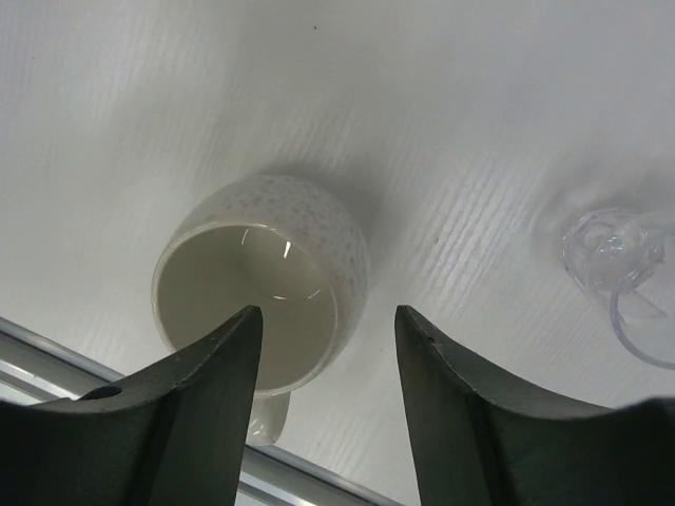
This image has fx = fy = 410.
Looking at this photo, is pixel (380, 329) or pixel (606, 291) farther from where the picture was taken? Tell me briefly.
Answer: It would be pixel (380, 329).
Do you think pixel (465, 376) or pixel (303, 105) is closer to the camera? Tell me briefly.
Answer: The nearer one is pixel (465, 376).
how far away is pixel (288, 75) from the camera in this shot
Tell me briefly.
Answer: 8.5 in or so.
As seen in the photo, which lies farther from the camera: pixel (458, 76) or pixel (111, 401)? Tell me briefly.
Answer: The more distant is pixel (458, 76).
